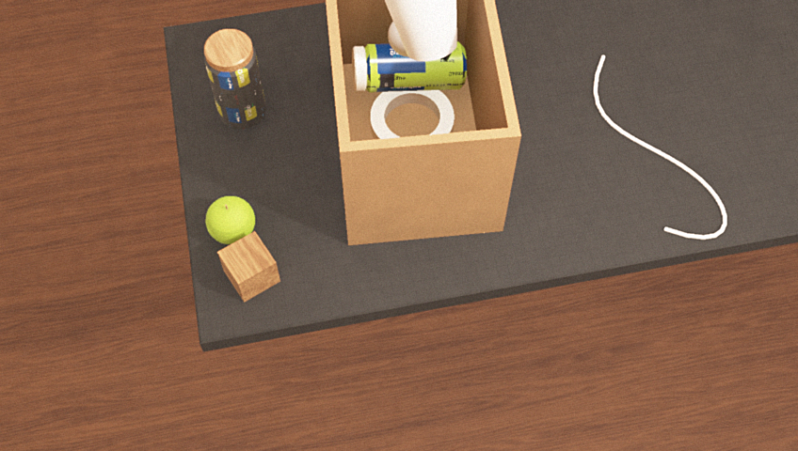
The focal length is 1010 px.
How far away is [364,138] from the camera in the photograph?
1373 millimetres

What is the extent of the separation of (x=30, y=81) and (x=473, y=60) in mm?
1575

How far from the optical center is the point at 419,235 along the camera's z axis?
1.294 metres

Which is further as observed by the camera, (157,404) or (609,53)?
(157,404)

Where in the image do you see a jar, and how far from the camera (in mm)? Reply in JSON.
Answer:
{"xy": [234, 78], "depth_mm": 1278}

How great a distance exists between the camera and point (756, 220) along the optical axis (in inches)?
51.83

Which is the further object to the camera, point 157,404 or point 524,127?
point 157,404

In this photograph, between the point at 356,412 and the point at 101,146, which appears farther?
the point at 101,146

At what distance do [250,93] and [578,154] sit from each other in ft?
1.456

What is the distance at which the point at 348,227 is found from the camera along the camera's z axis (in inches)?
49.48

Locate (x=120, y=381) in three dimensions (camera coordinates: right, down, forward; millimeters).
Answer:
(-591, 333, 2153)

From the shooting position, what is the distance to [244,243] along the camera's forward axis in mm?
1240

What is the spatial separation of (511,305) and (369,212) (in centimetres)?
106.8

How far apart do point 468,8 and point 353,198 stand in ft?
1.096

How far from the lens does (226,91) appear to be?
130.2 centimetres

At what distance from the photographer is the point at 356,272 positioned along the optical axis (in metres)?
1.279

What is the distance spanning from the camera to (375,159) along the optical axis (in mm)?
1125

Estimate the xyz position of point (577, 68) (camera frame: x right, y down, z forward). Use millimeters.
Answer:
(253, -223, 1435)
